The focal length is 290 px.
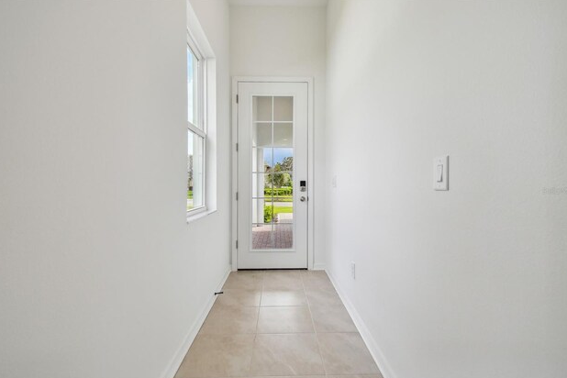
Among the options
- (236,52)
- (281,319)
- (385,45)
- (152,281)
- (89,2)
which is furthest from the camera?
(236,52)

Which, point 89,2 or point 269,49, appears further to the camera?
point 269,49

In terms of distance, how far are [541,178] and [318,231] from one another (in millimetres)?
2753

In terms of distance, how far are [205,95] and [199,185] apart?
814 millimetres

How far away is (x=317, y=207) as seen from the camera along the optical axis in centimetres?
331

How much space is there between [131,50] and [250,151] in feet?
7.18

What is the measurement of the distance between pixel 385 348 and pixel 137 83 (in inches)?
67.9

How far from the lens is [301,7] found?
331 cm

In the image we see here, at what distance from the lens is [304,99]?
330 cm

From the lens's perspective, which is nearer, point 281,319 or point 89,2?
point 89,2

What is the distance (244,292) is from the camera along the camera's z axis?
265cm

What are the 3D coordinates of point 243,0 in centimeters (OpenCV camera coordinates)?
(-44, -206, 317)

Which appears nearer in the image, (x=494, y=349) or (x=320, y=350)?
(x=494, y=349)

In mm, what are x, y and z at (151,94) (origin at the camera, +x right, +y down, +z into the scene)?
(-594, -428, 1306)

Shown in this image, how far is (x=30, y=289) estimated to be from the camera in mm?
685

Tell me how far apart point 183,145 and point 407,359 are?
1.60 meters

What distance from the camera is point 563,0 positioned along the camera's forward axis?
1.92 feet

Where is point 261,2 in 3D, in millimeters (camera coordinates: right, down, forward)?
(-238, -2061, 3209)

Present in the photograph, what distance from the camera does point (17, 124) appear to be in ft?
2.14

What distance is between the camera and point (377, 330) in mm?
1651

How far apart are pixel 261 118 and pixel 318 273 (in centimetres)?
186

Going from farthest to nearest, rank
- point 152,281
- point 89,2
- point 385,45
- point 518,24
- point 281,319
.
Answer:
point 281,319, point 385,45, point 152,281, point 89,2, point 518,24

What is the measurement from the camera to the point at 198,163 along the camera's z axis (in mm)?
2487
